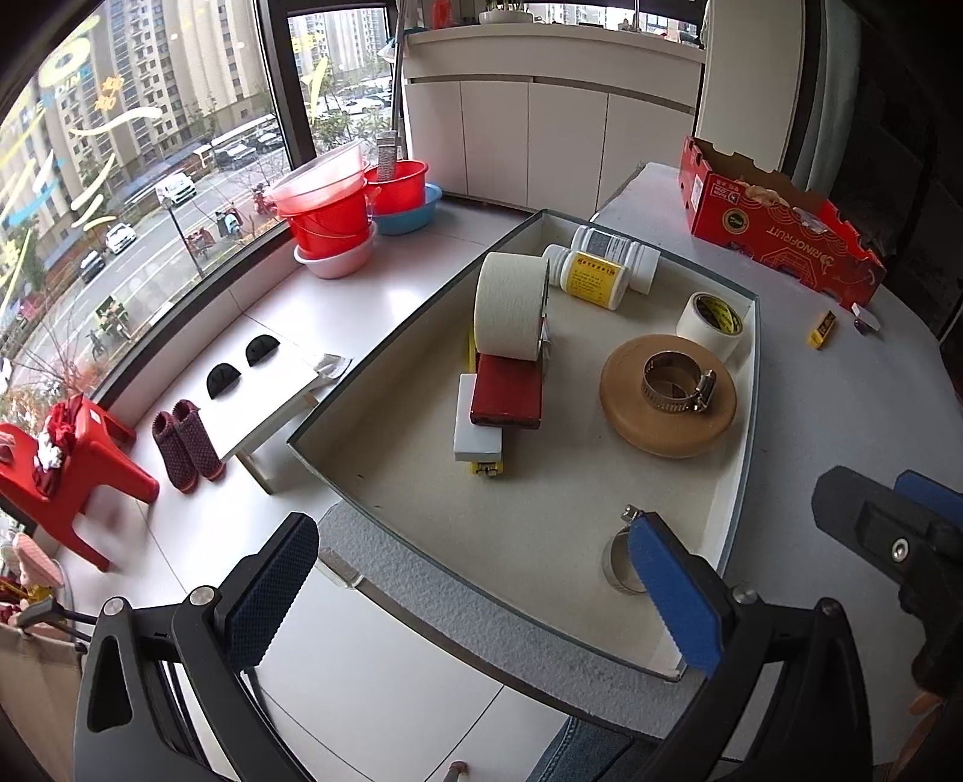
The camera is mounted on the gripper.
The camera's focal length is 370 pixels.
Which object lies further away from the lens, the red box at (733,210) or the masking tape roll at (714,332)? the red box
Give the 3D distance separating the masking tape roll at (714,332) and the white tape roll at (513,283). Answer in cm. 14.7 centimeters
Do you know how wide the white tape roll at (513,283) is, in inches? 1.3 inches
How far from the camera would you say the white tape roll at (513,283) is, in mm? 166 millimeters
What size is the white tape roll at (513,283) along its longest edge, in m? 0.052 meters
